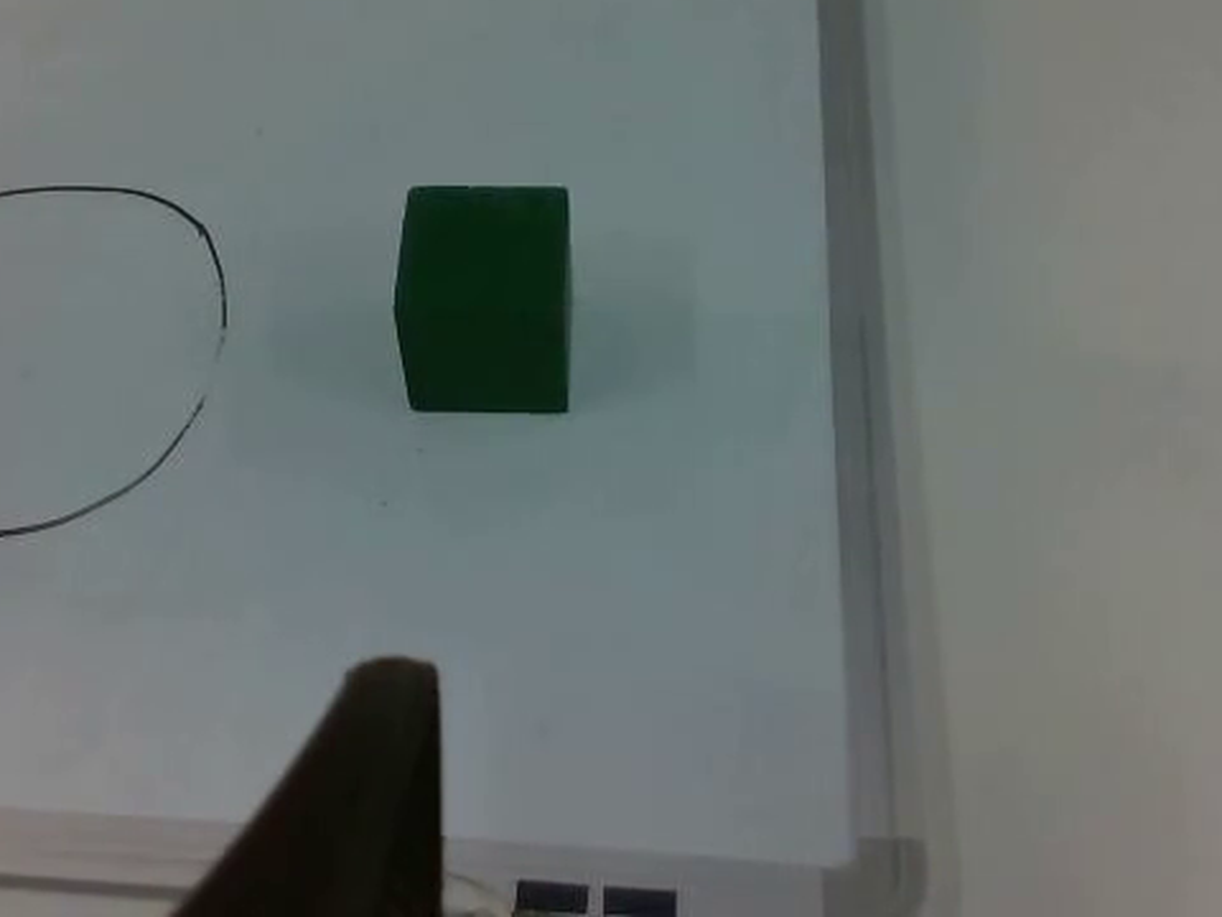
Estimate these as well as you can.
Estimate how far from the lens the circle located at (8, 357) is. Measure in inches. The estimated depth of the circle located at (8, 357) from the camera is 19.7 inches.
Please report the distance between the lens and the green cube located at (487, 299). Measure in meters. The green cube located at (487, 299) sits 0.428 meters from the camera.
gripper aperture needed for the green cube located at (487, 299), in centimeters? The width across the green cube located at (487, 299) works out to 4.9 centimeters.
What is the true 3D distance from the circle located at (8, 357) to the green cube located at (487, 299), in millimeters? A string stretched from the circle located at (8, 357) to the green cube located at (487, 299) would measure 171 millimeters.
